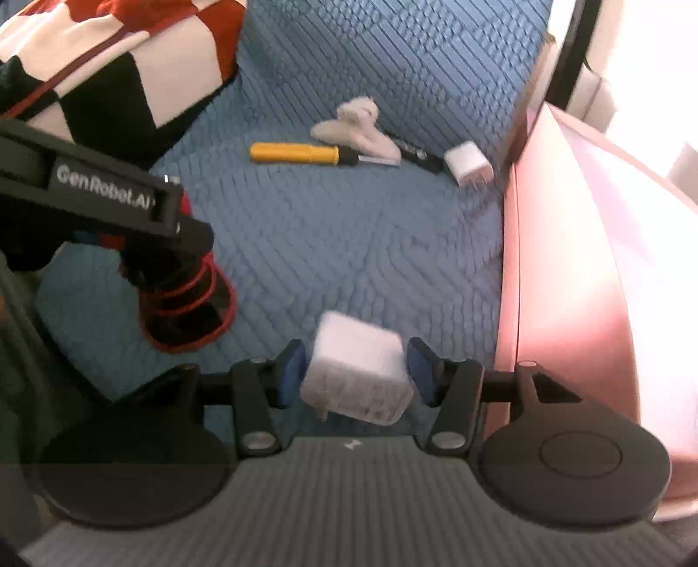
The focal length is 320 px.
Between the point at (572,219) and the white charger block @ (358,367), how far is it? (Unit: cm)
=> 15.2 cm.
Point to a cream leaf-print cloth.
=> No cream leaf-print cloth visible.
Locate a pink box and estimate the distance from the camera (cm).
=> (589,262), 12.9 cm
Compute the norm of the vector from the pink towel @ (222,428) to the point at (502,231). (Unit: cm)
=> No pink towel in this image.
